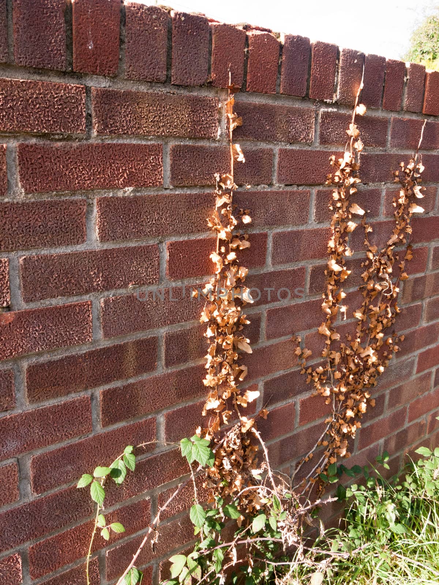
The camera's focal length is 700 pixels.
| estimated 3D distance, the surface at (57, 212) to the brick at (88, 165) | 3.1 inches |
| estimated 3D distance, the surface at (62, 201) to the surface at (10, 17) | 9.3 inches |
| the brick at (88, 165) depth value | 37.6 inches |
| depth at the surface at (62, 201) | 37.1 inches |
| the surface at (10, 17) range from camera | 34.0 inches |
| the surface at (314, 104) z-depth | 47.5 inches |
